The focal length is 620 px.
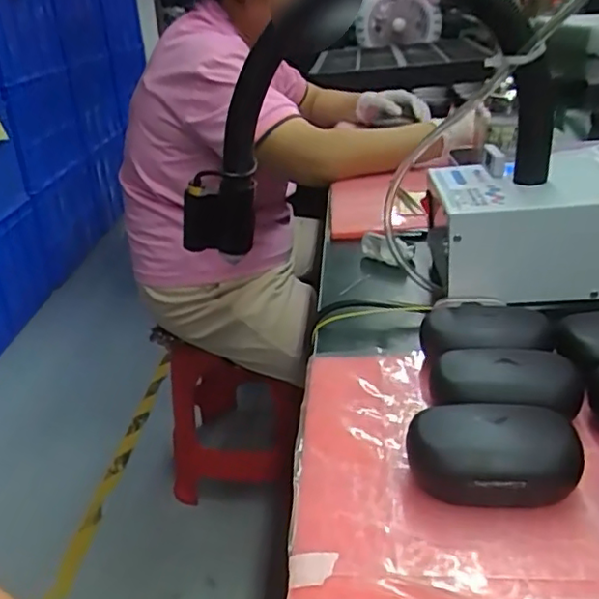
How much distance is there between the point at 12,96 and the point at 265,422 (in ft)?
4.95

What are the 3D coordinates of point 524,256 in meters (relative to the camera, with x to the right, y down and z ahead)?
(0.175, -0.034, 0.490)

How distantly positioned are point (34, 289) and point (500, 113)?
1.69 m

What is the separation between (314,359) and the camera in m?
0.47

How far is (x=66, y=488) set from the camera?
6.661 ft

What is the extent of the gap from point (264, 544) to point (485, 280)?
0.83 meters

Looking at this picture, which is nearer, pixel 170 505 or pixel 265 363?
pixel 265 363

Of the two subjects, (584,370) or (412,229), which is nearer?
(584,370)

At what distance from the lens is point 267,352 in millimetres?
1051

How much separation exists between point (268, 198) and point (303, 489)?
2.316ft

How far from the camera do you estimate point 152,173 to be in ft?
3.28

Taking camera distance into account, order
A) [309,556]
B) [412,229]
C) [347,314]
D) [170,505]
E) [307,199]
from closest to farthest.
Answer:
[309,556] → [347,314] → [412,229] → [307,199] → [170,505]

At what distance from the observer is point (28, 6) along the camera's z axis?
85.40 inches

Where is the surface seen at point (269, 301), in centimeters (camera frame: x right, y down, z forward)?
(-5.1, 0.4, 104.1)

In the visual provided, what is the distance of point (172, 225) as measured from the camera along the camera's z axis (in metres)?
1.03

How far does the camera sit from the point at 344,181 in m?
0.85

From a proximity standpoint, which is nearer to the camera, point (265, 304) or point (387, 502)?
point (387, 502)

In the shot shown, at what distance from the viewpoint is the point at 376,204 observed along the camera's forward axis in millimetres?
807

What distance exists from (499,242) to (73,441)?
1.98m

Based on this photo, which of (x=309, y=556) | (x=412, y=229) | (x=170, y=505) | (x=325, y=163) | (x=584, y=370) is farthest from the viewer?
(x=170, y=505)

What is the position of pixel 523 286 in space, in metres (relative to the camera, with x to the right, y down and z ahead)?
(0.178, -0.010, 0.501)

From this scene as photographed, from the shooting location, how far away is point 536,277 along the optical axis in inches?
19.58

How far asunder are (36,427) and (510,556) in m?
2.12
